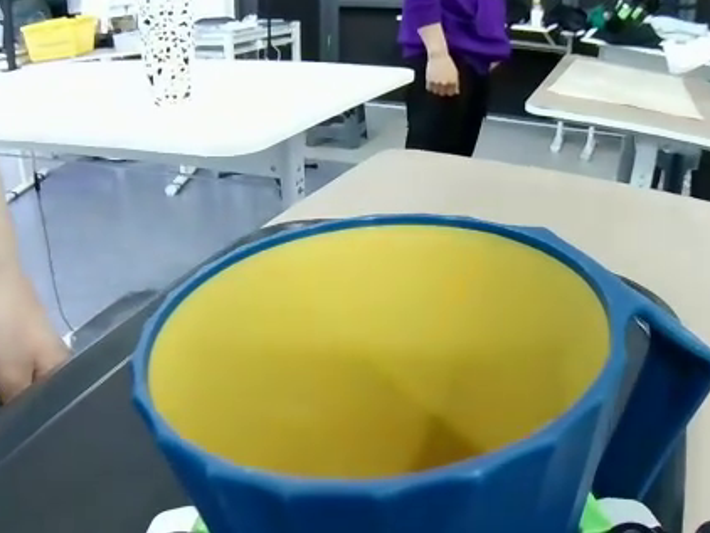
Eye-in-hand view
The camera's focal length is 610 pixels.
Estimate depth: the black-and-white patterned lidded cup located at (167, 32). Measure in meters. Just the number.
0.780
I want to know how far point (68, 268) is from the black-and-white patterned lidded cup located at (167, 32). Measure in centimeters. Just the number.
166.7
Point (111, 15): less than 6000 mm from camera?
yep
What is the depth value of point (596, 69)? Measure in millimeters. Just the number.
1888
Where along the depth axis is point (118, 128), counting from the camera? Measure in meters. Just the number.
0.742
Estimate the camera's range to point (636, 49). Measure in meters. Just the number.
3.216
